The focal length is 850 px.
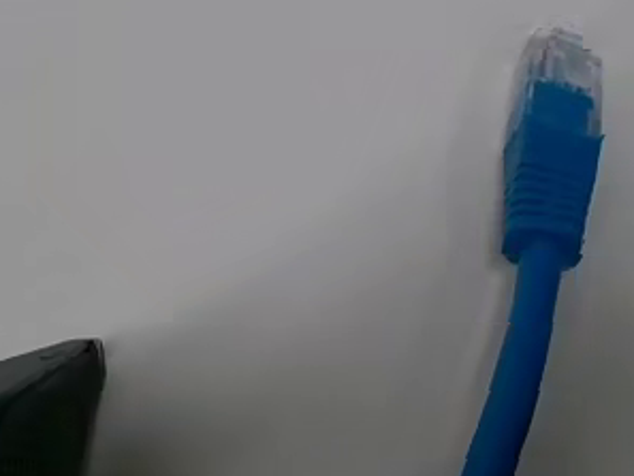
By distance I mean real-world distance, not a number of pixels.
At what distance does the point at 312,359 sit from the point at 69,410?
0.104ft

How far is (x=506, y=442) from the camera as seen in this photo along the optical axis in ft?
0.28

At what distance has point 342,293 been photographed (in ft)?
0.35

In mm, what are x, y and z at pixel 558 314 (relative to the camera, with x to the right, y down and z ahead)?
(30, 10, 107)

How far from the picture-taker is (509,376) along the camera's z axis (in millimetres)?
90

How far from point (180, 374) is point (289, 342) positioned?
1.4 cm

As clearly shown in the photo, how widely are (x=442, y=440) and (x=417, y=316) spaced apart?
1.7 centimetres

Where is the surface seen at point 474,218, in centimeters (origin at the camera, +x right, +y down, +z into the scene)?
(2.1, -0.2, 11.5)

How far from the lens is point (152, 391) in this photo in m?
0.10

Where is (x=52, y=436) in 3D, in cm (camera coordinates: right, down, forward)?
(-2.5, 1.9, 7.9)

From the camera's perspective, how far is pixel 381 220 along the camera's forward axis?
0.11 metres

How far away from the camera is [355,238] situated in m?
0.11

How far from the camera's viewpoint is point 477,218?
0.12 m

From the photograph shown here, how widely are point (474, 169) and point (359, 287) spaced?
26 millimetres

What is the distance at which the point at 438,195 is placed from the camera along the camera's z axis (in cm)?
11.7

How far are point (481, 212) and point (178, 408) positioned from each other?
0.160 feet

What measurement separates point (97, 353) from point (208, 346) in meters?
0.01

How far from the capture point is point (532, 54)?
0.13 m
